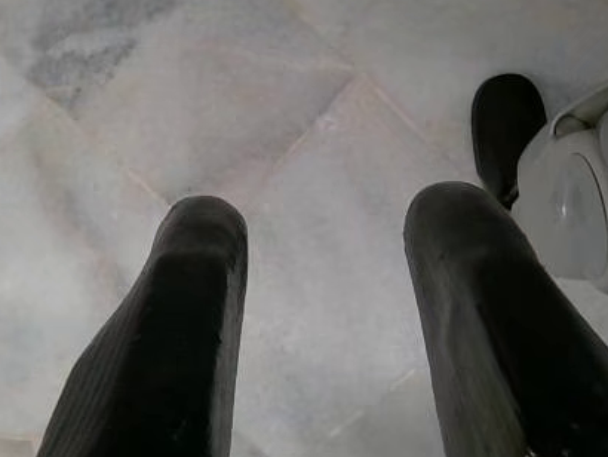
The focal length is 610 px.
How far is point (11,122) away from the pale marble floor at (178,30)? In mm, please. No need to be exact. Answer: 227 mm
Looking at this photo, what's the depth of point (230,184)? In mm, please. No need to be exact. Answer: 655 mm
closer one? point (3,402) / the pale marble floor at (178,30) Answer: the pale marble floor at (178,30)
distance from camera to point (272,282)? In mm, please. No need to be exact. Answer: 671 mm
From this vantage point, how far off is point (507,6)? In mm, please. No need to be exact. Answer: 580 mm
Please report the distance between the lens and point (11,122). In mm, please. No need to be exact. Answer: 678 mm
